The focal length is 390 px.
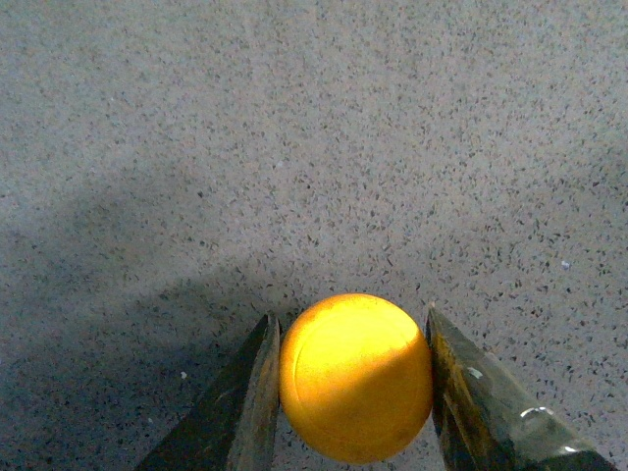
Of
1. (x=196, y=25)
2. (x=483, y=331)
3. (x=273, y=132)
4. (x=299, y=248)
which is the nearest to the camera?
(x=483, y=331)

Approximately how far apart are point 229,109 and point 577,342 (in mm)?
205

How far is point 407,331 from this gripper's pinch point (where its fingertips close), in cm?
1.8

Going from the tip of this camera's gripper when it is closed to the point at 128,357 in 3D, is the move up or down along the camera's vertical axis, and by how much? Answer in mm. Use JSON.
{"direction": "down", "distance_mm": 30}

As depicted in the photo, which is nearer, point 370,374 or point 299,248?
point 370,374

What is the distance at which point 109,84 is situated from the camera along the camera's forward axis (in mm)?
238

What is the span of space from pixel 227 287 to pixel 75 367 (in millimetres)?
75

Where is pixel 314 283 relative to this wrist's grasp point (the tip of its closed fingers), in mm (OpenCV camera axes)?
(-9, -3, 75)

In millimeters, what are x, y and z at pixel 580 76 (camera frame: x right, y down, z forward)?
(147, -91, 214)

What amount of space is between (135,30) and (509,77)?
0.769 feet

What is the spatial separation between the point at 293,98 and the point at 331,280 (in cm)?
10.9

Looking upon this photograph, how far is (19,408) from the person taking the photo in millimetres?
165

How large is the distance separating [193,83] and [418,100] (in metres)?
0.131

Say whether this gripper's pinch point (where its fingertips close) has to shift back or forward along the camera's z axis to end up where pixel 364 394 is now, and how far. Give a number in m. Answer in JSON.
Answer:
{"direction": "back", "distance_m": 0.018}

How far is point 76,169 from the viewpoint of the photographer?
215mm

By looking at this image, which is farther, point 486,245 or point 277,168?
point 277,168

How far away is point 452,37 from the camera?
0.231 metres

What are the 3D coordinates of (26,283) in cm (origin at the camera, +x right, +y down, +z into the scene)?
(-14.0, 2.0, 18.9)

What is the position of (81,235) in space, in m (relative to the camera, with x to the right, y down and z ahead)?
(-0.118, -0.003, 0.198)

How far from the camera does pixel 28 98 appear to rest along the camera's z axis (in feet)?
0.780

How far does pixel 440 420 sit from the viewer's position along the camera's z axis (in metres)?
0.091

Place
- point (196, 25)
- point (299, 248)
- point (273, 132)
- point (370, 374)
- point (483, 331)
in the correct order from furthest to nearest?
point (196, 25) → point (273, 132) → point (299, 248) → point (483, 331) → point (370, 374)

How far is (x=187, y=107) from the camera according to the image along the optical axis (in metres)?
0.225

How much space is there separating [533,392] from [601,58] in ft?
0.624

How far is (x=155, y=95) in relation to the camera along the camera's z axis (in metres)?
0.231

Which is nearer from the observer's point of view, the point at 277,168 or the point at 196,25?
the point at 277,168

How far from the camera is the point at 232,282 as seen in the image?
0.181 meters
